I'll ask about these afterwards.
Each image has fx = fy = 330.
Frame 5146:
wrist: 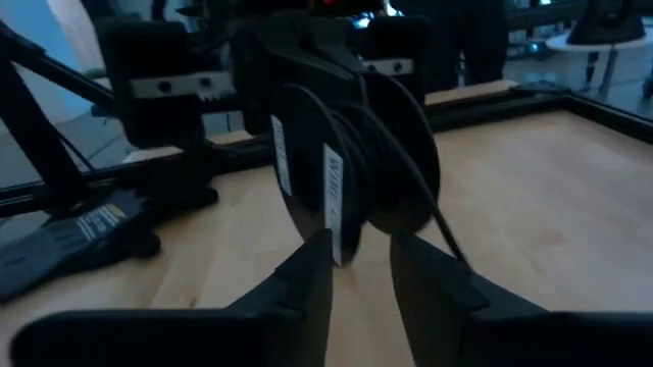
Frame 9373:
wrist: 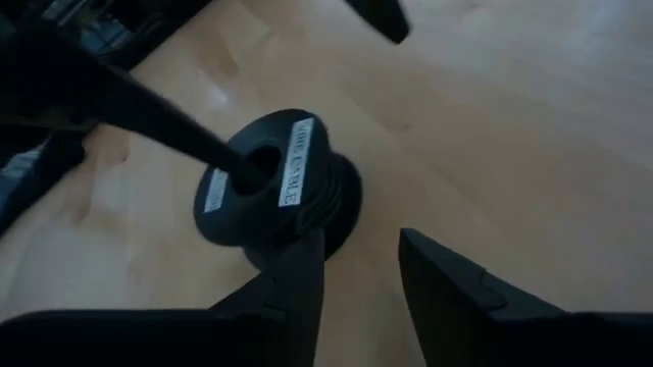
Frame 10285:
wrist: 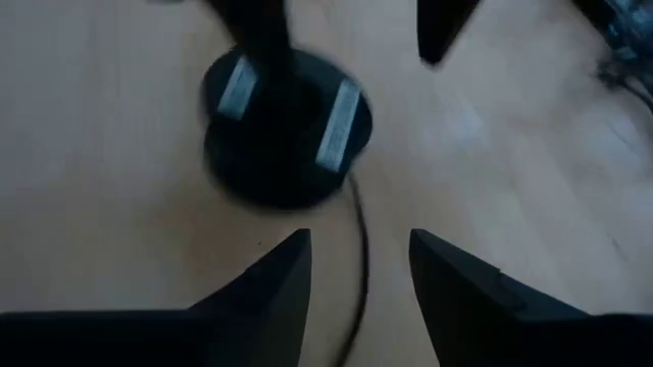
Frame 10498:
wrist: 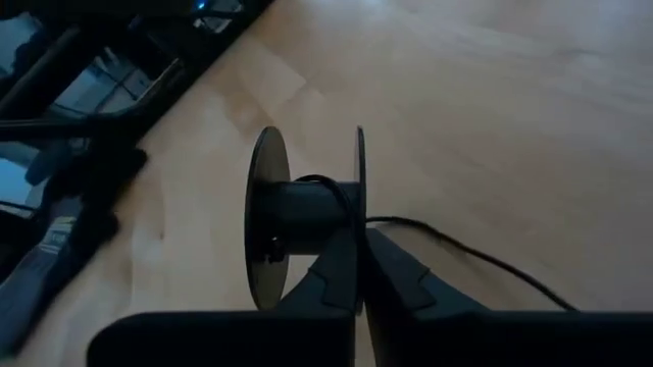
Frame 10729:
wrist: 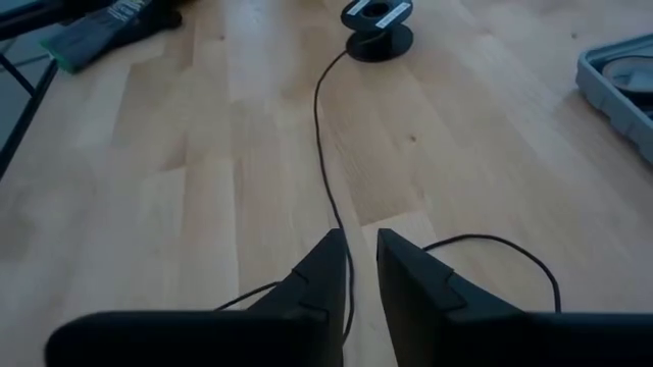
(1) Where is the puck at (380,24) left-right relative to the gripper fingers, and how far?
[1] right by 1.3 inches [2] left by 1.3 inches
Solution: [1] right by 1.3 inches
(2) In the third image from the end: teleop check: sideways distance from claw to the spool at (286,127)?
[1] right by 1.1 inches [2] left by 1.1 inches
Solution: [2] left by 1.1 inches
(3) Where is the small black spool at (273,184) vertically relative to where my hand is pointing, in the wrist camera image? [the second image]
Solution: Up by 0.5 inches.
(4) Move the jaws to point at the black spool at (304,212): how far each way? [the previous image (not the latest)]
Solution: Left by 0.8 inches, up by 0.3 inches.
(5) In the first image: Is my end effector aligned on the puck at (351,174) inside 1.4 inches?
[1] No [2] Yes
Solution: [2] Yes
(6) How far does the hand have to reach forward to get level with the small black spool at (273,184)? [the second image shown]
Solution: 0.7 inches.
